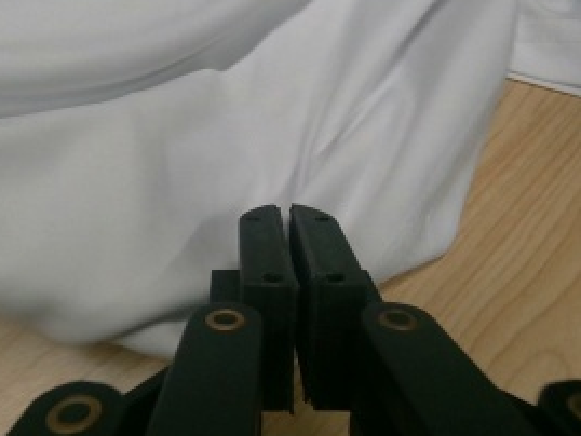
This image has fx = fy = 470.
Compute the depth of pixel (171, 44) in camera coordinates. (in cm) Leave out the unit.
12.9
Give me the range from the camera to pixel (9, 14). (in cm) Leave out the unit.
12.1
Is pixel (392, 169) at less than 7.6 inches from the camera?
yes
